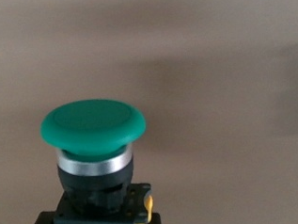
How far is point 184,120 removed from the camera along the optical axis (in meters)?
0.322

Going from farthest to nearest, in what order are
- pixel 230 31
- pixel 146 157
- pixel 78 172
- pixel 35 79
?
1. pixel 146 157
2. pixel 35 79
3. pixel 230 31
4. pixel 78 172

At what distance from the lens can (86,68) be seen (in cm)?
31.0

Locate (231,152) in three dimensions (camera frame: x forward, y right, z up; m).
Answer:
(0.331, 0.073, -0.036)

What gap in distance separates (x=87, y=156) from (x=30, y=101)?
0.214 meters

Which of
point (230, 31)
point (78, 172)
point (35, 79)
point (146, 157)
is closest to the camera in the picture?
point (78, 172)

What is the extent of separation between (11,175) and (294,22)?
28.9 centimetres

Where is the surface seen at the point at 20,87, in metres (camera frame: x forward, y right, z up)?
(0.319, -0.116, 0.022)

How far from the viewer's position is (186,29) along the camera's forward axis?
295 mm

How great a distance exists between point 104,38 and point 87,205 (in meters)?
0.192

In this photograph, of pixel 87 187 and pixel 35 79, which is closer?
pixel 87 187

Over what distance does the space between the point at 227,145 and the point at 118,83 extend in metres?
0.111

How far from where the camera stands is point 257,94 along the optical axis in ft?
1.021

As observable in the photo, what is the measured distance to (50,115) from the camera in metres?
0.140

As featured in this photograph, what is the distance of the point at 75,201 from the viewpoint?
0.136 m

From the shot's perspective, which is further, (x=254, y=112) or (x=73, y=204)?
(x=254, y=112)

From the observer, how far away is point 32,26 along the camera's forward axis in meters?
0.300

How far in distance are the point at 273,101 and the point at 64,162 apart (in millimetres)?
228

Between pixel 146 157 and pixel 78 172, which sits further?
pixel 146 157

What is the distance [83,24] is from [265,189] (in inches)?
8.66

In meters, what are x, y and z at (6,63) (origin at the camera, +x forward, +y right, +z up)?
(0.312, -0.125, 0.043)

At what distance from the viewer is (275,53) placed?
0.980 feet

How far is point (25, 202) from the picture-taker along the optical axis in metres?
0.361
